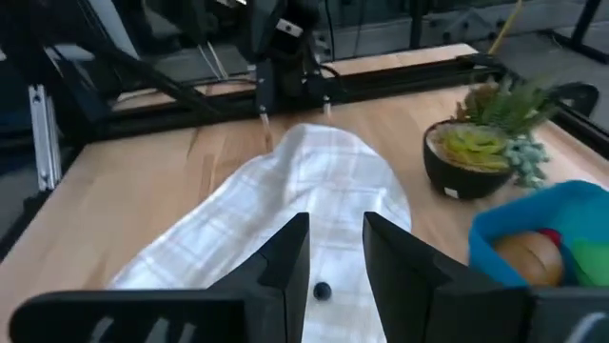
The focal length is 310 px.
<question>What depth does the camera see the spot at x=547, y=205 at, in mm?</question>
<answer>Roughly 277 mm.</answer>
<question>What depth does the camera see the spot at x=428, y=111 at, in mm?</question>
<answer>Roughly 497 mm.</answer>
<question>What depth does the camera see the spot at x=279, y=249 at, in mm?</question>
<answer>Roughly 76 mm.</answer>
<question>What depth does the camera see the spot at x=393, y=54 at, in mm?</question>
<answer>Roughly 686 mm.</answer>
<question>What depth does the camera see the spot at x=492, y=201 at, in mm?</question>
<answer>Roughly 345 mm.</answer>
